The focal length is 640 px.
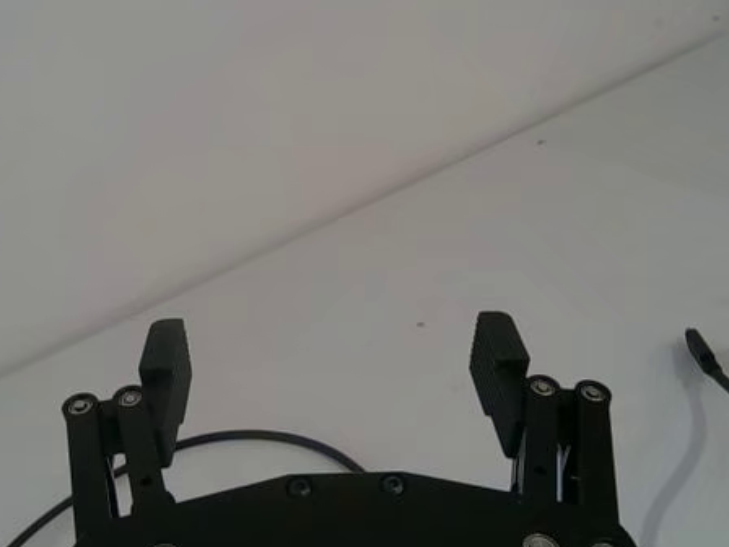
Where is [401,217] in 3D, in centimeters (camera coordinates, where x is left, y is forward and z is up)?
(-3.0, 54.8, 4.7)

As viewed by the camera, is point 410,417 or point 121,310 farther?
point 121,310

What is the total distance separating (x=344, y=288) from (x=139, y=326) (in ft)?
0.533

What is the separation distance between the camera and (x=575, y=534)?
0.104 metres

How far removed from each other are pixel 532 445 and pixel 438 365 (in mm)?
248

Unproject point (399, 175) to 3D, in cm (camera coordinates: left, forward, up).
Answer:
(-3.1, 59.2, 8.9)

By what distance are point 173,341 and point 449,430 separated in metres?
0.213

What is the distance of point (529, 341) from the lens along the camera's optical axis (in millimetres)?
385

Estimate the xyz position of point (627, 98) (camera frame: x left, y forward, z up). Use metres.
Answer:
(-0.259, 0.663, 0.172)

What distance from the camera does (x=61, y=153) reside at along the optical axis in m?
0.429

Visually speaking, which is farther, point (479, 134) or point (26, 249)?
point (479, 134)

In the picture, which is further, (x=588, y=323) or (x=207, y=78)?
(x=207, y=78)

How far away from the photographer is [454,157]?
2.034 ft

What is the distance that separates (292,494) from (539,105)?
23.87 inches

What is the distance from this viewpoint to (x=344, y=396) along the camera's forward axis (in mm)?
374

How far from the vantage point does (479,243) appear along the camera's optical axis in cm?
48.9

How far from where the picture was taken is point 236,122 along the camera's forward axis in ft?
1.604

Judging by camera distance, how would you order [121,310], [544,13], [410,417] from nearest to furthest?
1. [410,417]
2. [121,310]
3. [544,13]

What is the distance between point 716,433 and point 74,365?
0.408 metres

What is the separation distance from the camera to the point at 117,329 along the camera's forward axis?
19.24 inches

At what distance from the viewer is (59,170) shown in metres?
0.433

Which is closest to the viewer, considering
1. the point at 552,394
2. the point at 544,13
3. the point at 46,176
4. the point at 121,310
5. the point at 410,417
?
the point at 552,394

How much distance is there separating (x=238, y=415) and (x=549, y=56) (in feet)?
1.509
